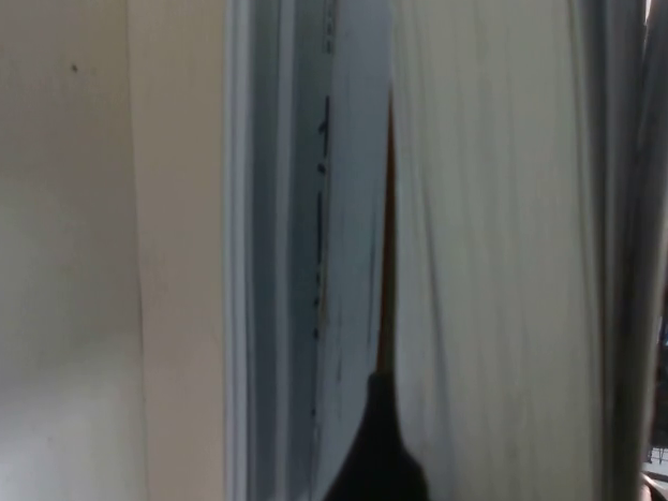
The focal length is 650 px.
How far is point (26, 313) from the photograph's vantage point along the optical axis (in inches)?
5.63

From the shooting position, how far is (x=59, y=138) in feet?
0.484

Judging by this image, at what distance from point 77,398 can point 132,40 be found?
0.090 metres

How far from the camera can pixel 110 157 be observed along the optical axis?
0.532 ft

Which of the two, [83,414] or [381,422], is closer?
[381,422]

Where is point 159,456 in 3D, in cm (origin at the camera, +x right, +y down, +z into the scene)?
(-5.0, 5.9, 18.6)

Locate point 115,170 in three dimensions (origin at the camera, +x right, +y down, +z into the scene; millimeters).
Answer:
(-55, -20, 163)

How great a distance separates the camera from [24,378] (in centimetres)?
14.4

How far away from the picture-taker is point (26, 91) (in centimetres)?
13.9

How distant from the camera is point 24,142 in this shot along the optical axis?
0.457 ft

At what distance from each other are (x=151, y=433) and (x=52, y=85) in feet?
0.320

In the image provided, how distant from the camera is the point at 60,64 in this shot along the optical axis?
0.480 feet

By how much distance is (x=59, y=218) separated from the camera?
0.149m

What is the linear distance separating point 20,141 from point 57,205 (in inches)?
0.66

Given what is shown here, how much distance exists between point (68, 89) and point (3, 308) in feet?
0.168

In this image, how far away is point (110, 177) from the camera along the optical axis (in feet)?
0.533

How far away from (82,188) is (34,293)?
0.089 feet

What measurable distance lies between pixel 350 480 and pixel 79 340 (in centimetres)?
10.1

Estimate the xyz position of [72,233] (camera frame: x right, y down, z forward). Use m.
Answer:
(-0.062, -0.004, 0.153)

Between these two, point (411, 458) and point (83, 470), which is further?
point (83, 470)
